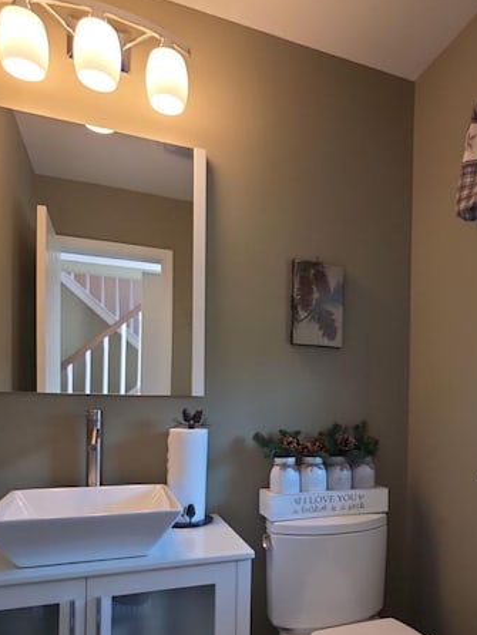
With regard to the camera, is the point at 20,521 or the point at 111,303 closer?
the point at 20,521

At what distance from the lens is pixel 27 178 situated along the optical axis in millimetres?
1682

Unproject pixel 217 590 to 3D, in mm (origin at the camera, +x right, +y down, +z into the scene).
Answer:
(-56, 698, 1090)

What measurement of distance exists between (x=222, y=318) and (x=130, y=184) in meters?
0.52

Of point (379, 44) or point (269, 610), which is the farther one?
point (379, 44)

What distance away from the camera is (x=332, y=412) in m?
1.76

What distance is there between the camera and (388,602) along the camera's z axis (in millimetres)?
1649

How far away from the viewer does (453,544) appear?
146 cm

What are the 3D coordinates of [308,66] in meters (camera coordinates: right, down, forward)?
(0.29, -0.92, 2.00)

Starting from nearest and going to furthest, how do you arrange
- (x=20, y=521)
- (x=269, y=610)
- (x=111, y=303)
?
(x=20, y=521)
(x=269, y=610)
(x=111, y=303)

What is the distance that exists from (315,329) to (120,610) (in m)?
1.13

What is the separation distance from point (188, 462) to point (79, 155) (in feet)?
3.39

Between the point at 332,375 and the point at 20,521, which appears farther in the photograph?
the point at 332,375

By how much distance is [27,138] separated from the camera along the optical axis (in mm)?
1695

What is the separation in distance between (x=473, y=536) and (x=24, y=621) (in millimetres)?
1340

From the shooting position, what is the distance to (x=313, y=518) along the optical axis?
144 cm

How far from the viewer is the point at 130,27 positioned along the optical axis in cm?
181

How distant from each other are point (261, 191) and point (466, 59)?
869 mm

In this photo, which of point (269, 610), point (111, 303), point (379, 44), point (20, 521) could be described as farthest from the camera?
point (379, 44)

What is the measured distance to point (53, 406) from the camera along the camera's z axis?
1553 mm

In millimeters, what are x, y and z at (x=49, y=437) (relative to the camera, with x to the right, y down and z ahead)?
(-581, 398, 1524)

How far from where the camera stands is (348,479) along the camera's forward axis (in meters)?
1.54

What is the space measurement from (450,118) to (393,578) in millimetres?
1817
